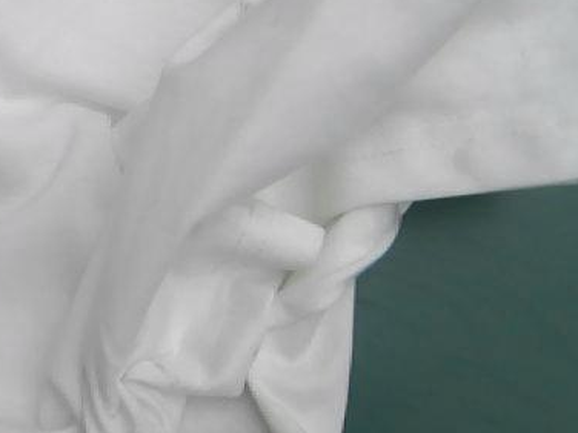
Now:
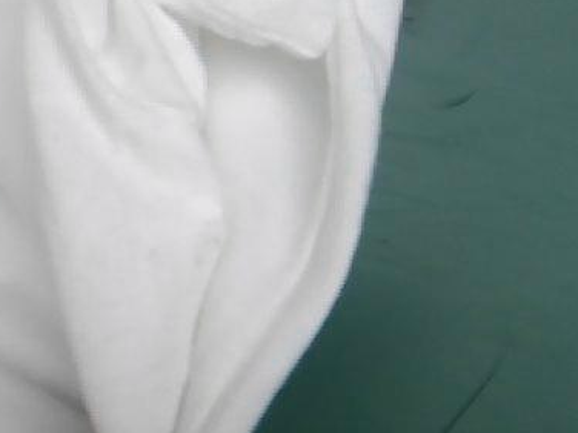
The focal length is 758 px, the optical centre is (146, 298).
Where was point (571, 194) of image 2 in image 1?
out of view
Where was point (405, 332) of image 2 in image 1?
out of view
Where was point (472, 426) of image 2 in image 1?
out of view
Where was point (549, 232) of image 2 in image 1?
out of view
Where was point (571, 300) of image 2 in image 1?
out of view
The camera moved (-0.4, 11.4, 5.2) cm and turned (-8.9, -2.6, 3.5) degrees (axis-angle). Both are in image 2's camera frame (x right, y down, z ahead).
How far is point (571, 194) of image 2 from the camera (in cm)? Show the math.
Same point in image 1: out of view, so can't triangulate
Estimated depth ~ 18.3 cm
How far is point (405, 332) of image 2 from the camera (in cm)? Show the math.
Same point in image 1: out of view, so can't triangulate
Estimated depth ~ 19.1 cm
